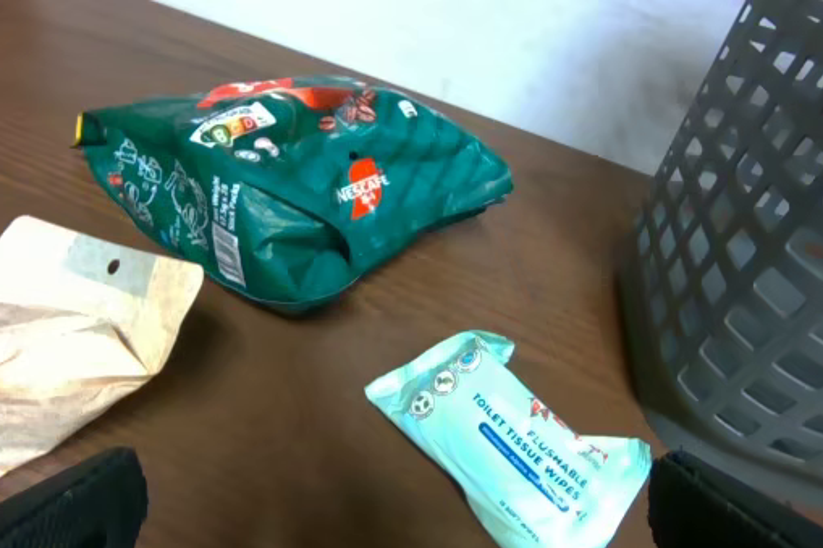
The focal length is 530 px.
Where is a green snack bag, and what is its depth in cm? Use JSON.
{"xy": [285, 177], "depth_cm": 27.6}
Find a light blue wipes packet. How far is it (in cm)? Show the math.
Location: (550, 482)
Edges: (440, 344), (610, 537)
Span in the image = sqrt((610 - 440)^2 + (537 - 344)^2) = 257 px
Physical span: about 11.5 cm
Distance = focal length * physical span / span in the image = 530 * 11.5 / 257 = 23.7 cm
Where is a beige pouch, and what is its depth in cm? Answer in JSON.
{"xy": [5, 364], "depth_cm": 18.9}
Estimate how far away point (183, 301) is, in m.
0.20
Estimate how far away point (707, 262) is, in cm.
27.5
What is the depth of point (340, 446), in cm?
25.3
